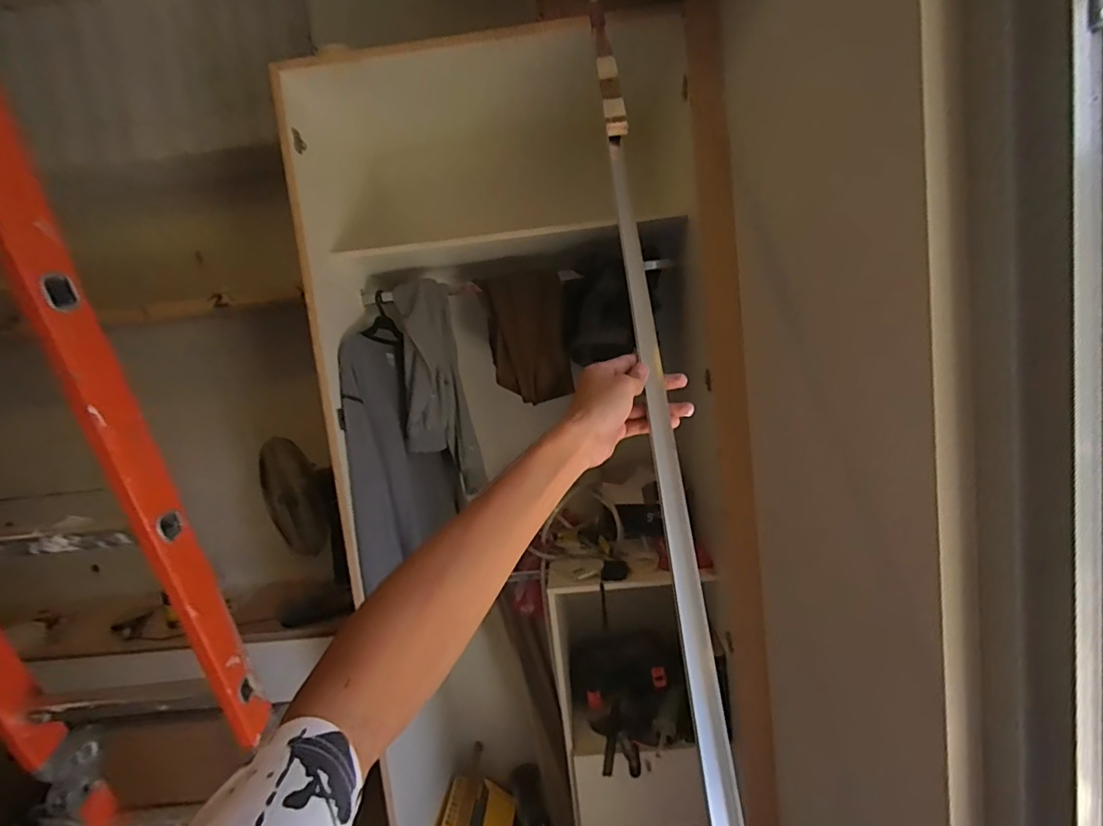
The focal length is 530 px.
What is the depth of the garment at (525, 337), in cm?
148.6
